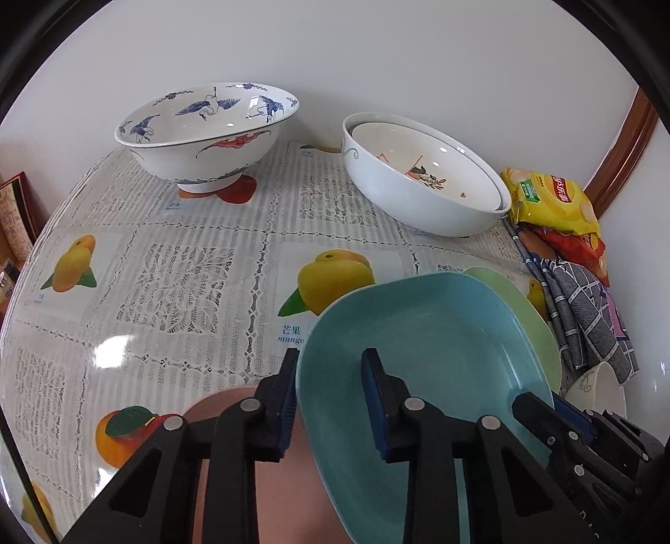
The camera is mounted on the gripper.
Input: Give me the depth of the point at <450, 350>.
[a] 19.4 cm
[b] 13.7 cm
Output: b
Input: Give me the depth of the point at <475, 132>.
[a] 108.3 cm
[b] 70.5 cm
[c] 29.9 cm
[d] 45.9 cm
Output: c
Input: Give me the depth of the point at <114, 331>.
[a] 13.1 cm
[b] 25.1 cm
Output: a
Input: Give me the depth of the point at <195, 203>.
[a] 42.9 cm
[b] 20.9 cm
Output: b
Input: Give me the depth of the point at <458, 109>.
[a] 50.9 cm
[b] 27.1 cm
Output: b
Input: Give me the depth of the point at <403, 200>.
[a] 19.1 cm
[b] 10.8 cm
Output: a
